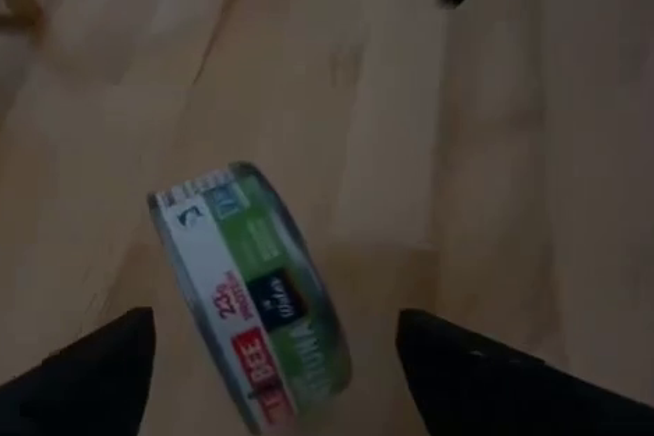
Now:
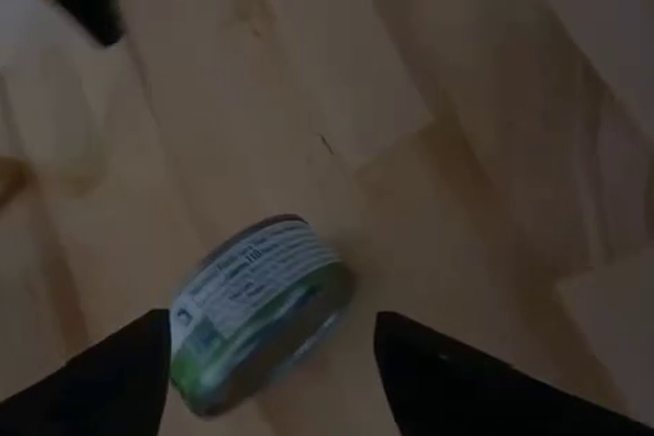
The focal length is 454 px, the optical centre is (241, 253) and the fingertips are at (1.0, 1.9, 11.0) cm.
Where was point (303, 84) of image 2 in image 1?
[340, 145]
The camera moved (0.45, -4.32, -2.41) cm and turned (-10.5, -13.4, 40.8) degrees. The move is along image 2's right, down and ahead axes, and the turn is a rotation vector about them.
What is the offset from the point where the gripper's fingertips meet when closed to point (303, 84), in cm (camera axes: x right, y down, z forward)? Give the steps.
In image 1: (340, 145)
Lens distortion: small
With the camera's turn undone = (340, 145) rotated by (10.5, 13.4, -40.8) degrees = (319, -35)
Parallax in y = -35 - 84 = -119 px
Pixels from centre = -35 - 253 = -288 px
Depth = (focal length × move down - pixels from centre × move ahead) / parallax = (454 × (-4.32) - (-288) × (-2.41)) / (-119) = (-1961.28 - 694.08) / (-119) = -2655.36 / (-119) = 22.3 cm
Right of the camera = (x - centre x) × depth / focal length = (303 - 241) × 22.3 / 454 = 3.0 cm
Down from the camera = (y - centre y) × depth / focal length = (84 - 253) × 22.3 / 454 = -8.3 cm
Offset = (right, down, depth) - fingertips = (3.0, -8.3, 22.3) - (1.0, 1.9, 11.0) = (2.0, -10.2, 11.3) cm
Would closing now pinch that exact spot? no
